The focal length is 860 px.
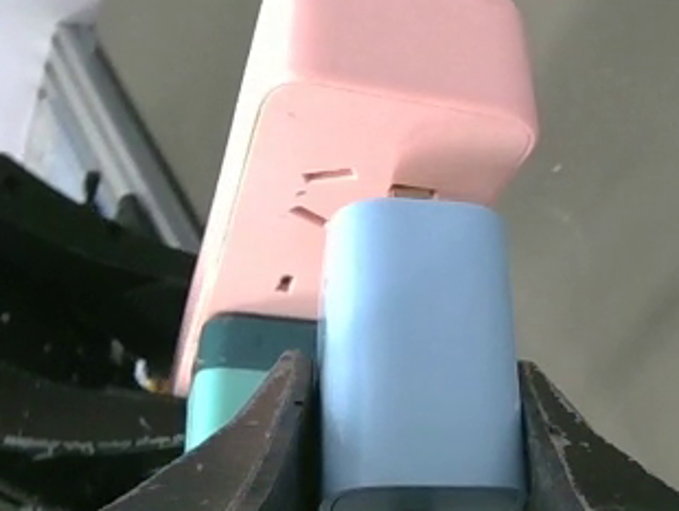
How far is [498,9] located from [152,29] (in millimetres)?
534

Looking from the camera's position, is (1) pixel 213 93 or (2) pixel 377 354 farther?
(1) pixel 213 93

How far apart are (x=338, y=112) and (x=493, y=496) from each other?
2.70 inches

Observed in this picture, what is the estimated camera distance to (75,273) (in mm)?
259

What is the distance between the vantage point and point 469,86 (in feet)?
0.48

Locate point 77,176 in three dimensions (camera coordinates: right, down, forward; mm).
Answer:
(-223, -68, 770)

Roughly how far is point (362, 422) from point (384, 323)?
0.01m

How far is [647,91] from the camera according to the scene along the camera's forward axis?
0.31 metres

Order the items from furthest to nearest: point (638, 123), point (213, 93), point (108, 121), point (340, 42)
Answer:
point (108, 121) > point (213, 93) > point (638, 123) > point (340, 42)

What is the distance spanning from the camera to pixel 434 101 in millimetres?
144

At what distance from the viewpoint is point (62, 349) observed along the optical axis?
26.4 centimetres

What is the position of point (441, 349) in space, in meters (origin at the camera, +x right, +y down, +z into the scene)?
(0.014, 0.013, 0.117)

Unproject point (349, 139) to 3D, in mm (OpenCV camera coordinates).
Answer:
(2, -20, 152)

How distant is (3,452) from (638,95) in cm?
24.3

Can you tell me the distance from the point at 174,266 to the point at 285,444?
0.17 metres

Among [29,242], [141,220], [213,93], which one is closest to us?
[29,242]

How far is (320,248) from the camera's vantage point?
18.2 centimetres

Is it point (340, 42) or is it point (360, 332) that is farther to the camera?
point (340, 42)

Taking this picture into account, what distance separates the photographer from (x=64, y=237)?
0.826ft

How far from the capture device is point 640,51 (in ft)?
1.03

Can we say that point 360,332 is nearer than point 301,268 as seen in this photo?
Yes

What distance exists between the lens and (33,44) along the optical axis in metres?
0.80

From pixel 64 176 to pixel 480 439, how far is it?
737 millimetres
